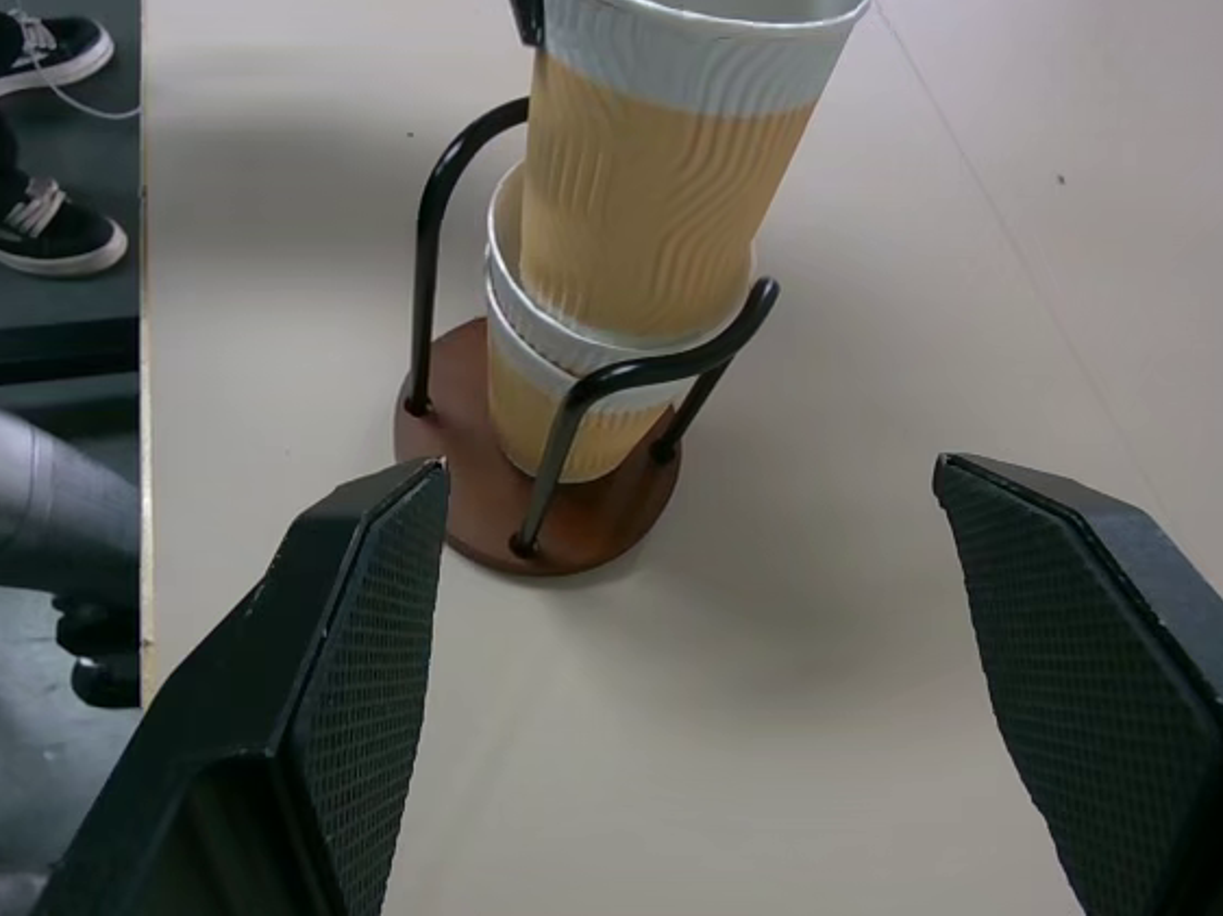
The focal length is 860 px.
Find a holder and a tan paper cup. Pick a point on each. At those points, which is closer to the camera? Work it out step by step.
Holder: pixel (505, 503), depth ≈ 29.6 cm
Tan paper cup: pixel (684, 66), depth ≈ 15.4 cm
Depths: 15.4 < 29.6
Closer: tan paper cup
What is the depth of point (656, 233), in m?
0.19
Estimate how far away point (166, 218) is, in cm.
33.4
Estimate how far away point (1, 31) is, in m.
1.13
